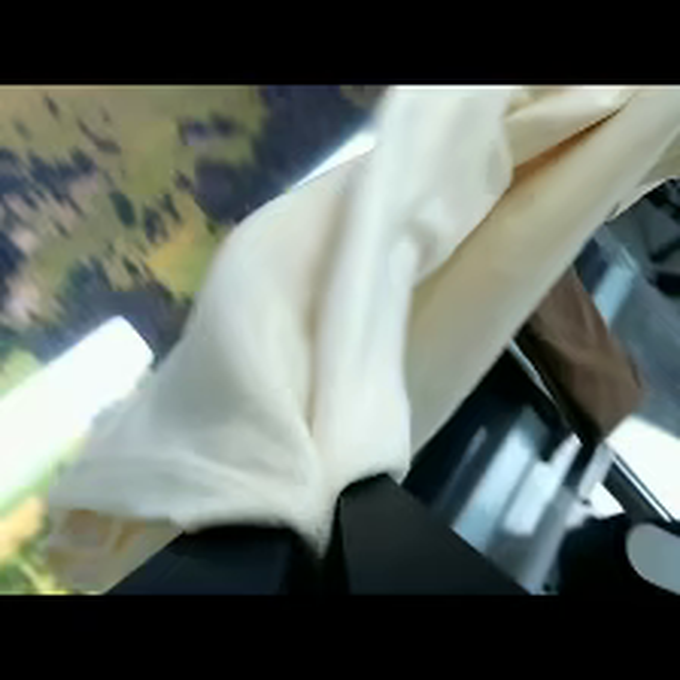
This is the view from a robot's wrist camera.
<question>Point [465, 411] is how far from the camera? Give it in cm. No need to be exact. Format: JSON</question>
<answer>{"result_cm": 81}</answer>
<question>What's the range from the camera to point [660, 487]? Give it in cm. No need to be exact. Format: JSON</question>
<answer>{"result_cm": 90}</answer>
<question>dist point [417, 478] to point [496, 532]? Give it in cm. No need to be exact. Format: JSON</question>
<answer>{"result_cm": 11}</answer>
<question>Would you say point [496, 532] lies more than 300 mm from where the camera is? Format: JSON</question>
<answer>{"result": true}</answer>
